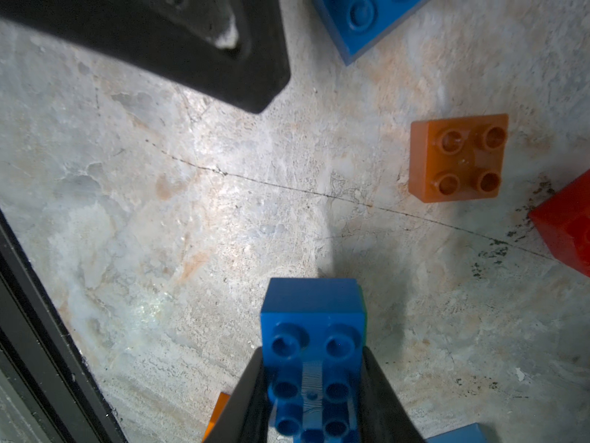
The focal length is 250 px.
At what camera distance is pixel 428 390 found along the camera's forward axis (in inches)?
6.44

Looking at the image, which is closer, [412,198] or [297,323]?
[297,323]

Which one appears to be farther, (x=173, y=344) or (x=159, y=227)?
(x=173, y=344)

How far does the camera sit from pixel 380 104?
0.111 m

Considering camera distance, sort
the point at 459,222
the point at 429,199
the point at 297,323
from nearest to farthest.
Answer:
the point at 297,323 < the point at 429,199 < the point at 459,222

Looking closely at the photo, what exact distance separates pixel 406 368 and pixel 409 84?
0.512ft

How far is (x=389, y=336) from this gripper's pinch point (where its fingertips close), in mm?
80

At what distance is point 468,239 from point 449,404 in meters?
0.115

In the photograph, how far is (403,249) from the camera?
13.3 cm

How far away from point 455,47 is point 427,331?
0.140 m

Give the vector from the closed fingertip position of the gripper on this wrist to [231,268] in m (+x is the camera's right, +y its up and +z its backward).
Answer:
(-0.041, 0.025, -0.049)

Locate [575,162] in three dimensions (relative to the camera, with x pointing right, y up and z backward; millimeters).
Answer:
(134, 26, -112)

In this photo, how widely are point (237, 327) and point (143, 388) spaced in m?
0.089

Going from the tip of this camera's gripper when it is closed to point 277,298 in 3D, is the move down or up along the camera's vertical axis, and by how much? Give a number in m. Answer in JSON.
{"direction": "up", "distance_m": 0.026}

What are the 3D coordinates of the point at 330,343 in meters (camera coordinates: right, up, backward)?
(0.011, -0.035, -0.077)

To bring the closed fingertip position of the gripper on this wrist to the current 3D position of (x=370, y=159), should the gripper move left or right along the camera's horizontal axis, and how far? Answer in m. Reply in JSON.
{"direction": "right", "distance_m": 0.032}

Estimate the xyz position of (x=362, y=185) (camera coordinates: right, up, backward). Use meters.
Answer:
(0.034, 0.017, -0.123)

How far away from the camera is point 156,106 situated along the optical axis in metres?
0.120

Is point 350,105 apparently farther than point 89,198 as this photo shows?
No

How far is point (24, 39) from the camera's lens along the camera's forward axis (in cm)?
11.6

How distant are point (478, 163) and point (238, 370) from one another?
17.6 cm

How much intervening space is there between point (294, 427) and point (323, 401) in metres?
0.013

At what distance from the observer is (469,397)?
163mm

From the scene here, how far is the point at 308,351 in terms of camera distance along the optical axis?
78 mm

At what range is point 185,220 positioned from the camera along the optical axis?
13.7cm

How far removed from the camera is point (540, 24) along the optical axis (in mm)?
96

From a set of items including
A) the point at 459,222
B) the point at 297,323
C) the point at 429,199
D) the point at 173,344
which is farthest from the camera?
the point at 173,344
